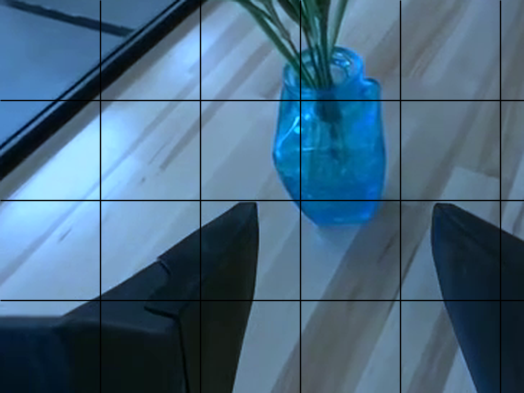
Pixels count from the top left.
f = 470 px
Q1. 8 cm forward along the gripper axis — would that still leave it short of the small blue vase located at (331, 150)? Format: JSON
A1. {"value": true}

